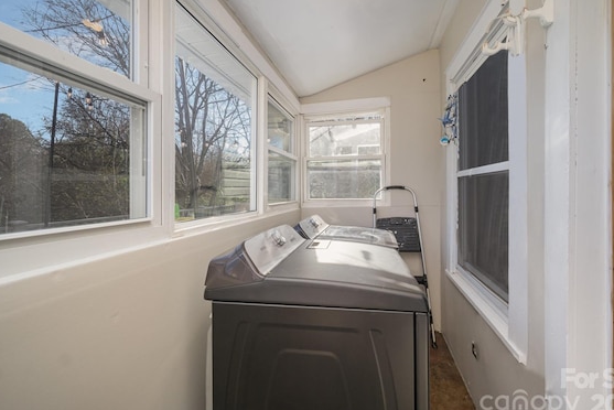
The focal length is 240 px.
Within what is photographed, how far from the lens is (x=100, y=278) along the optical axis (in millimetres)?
746

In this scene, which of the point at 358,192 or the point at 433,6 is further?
the point at 358,192

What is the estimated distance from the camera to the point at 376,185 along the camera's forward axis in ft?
8.51

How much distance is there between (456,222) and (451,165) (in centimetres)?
48

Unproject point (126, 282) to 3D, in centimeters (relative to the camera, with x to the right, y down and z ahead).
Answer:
(-57, 25, 81)

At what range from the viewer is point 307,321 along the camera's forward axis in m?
0.82

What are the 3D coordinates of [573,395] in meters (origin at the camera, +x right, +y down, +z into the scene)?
(0.90, 0.63, 0.75)

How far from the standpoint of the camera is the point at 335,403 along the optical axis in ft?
2.67

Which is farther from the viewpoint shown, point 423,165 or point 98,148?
point 423,165

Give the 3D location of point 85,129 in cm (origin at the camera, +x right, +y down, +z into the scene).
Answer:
(-72, -25, 82)

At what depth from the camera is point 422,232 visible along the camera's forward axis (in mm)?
2371

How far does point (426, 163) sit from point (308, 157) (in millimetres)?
1302

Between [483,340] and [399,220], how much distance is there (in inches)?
47.6

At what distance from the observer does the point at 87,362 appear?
730mm

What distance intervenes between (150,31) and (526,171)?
1.67 meters

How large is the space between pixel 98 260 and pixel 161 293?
270mm

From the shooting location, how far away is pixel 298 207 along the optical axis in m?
2.69

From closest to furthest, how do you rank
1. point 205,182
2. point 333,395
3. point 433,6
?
point 333,395
point 205,182
point 433,6

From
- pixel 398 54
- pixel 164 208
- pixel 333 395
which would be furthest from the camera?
pixel 398 54

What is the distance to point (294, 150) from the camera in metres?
2.74

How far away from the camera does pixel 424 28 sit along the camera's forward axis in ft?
6.19

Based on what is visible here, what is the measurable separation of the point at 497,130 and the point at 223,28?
1.69 meters
